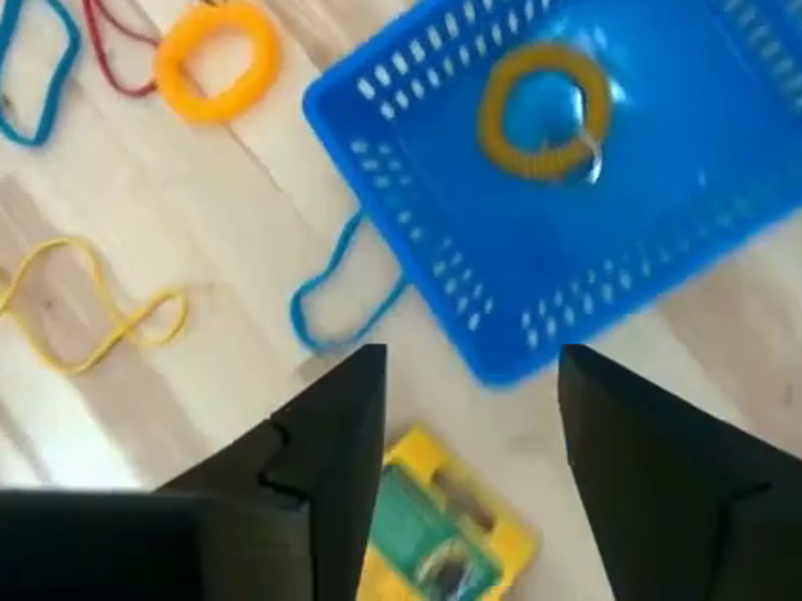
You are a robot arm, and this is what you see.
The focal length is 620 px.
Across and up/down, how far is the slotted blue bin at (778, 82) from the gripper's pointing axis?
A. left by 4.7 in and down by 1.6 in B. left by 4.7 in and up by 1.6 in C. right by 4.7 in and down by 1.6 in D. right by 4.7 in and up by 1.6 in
D
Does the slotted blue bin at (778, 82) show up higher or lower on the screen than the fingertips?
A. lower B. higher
B
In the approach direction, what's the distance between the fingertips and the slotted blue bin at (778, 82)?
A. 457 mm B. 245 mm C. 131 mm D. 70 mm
C
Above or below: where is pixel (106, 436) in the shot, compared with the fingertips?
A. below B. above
A
